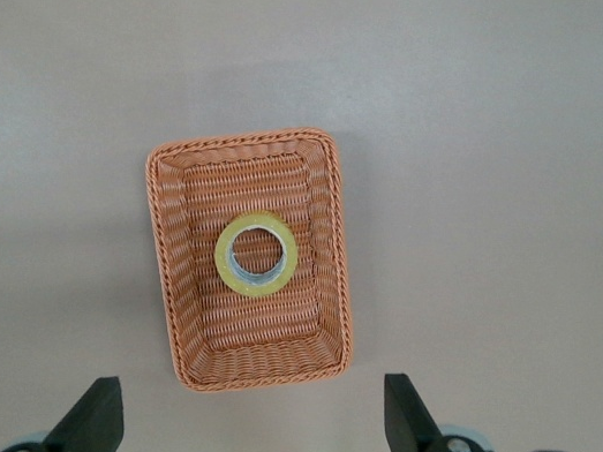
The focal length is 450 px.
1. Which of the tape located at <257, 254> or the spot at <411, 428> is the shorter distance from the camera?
spot at <411, 428>
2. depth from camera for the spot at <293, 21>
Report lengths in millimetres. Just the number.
590
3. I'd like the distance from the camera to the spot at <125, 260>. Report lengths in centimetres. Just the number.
63.0
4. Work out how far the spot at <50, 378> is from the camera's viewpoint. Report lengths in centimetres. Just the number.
64.9
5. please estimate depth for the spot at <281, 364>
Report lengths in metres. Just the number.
0.642
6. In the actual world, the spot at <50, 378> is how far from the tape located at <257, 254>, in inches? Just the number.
14.3
